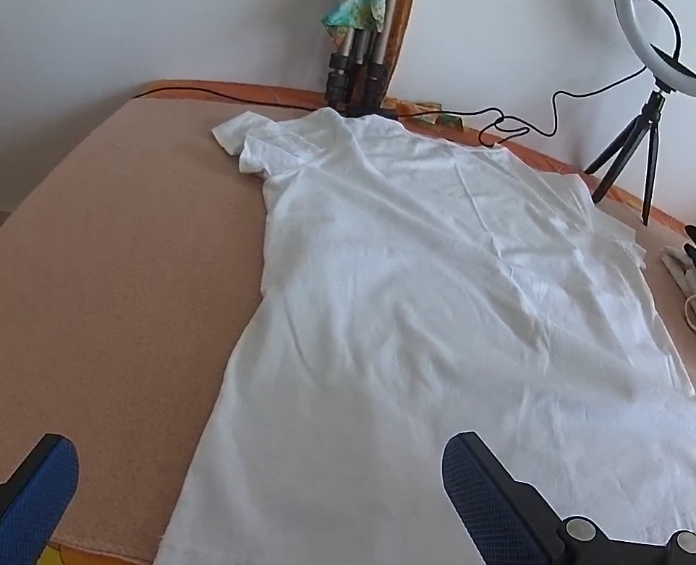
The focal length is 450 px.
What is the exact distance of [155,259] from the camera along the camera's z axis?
0.956 feet

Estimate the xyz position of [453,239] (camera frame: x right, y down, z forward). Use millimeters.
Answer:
(91, -37, 373)

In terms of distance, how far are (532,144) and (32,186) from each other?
92.2 centimetres

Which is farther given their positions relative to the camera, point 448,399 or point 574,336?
point 574,336

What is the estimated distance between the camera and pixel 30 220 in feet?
0.969

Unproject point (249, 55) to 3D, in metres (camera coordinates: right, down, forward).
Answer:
(-0.130, -0.335, 0.578)

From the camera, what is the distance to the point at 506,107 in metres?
0.628

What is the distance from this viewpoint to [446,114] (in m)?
0.611

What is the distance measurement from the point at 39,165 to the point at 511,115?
838 millimetres

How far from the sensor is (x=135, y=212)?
32.7cm

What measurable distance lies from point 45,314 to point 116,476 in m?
0.126

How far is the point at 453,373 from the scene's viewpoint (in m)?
0.268

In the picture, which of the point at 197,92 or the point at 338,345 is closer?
the point at 338,345

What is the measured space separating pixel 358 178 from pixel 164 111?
0.265 meters

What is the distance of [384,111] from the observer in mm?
563

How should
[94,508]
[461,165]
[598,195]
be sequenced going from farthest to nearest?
[598,195], [461,165], [94,508]

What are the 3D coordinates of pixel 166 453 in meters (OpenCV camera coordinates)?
(-0.087, 0.084, 0.193)

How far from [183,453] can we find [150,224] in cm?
19.3

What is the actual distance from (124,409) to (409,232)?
25.9cm

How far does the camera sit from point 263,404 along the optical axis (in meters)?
0.222

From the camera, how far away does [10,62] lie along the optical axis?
528mm

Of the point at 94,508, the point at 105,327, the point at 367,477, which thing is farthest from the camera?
the point at 105,327

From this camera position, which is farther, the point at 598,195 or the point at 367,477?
the point at 598,195
